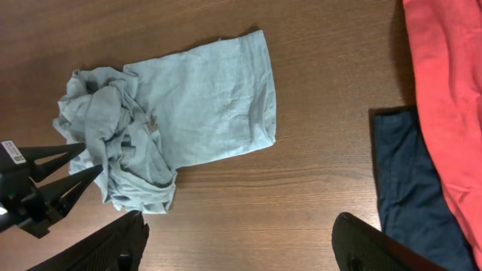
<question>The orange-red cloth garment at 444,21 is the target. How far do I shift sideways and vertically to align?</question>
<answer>8.6 inches to the right; 2.9 inches up</answer>
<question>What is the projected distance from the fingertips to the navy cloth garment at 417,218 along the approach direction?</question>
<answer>6.7 inches</answer>
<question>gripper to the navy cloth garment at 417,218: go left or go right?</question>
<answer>right</answer>
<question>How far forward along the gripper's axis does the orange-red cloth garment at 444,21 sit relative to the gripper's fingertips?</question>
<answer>8.5 inches</answer>
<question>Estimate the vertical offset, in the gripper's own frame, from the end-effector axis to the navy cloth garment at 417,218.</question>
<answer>6.2 inches down</answer>
